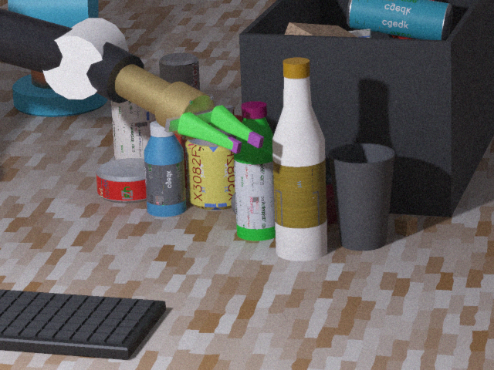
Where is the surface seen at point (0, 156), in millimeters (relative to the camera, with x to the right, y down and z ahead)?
(-337, -39, 2596)

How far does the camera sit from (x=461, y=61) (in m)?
2.312

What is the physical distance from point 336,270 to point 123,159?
41.4 centimetres

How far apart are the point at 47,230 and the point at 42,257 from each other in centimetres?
8.8

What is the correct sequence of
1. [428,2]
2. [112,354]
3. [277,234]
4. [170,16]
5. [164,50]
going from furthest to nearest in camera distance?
1. [170,16]
2. [164,50]
3. [428,2]
4. [277,234]
5. [112,354]

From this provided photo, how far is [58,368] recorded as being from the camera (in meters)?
1.932

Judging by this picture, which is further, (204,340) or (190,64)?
(190,64)

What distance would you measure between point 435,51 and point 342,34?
0.619ft

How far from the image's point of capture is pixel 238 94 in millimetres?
2840

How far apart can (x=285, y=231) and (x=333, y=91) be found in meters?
0.211

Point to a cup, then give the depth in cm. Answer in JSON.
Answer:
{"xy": [362, 193], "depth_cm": 218.0}

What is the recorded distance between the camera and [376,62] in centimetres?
226.9

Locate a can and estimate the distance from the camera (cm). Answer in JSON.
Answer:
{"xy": [402, 18], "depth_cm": 248.6}

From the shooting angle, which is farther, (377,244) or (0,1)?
(0,1)

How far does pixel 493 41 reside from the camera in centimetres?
255.5

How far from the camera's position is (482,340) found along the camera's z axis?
1.959m

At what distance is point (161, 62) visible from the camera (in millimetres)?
2533

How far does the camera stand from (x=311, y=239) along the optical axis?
2.181 metres

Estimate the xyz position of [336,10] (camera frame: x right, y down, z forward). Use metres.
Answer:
(0.125, -0.245, 2.654)
